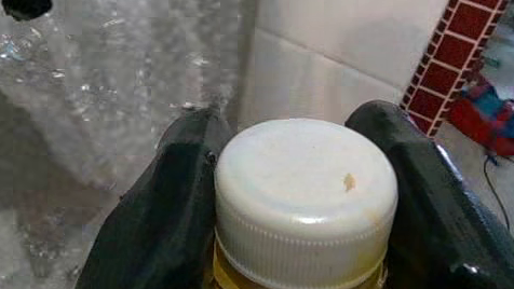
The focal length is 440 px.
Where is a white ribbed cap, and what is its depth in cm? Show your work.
Location: (306, 189)
Edges: (217, 207), (395, 207)
Apparent span = 395 − 217 = 178 px
Real span ≈ 2.6 cm
Distance = focal length × real span / apparent span = 440 × 2.6 / 178 = 6.4 cm
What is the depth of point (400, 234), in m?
0.07
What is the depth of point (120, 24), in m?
0.26
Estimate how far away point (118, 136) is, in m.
0.28
